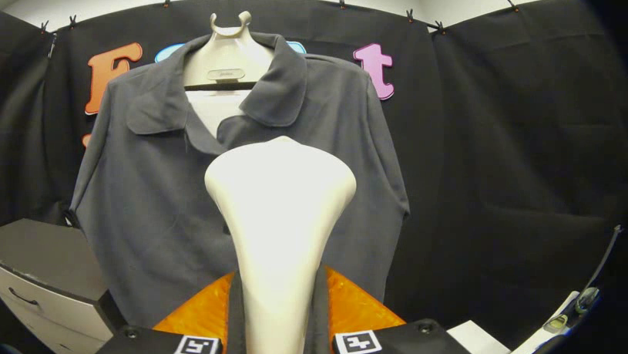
**Question:** Please report the distance between the lens and the shirt at (x=163, y=190). (in mm)
**Answer:** 273

**Question:** From where the camera is, is point (x=324, y=58) the more distant one compared to the garment steamer at (x=279, y=244)?
**Answer:** Yes.

**Question:** Estimate the true distance between the garment steamer at (x=279, y=244) and point (x=442, y=295). (in mm)
**Answer:** 1325

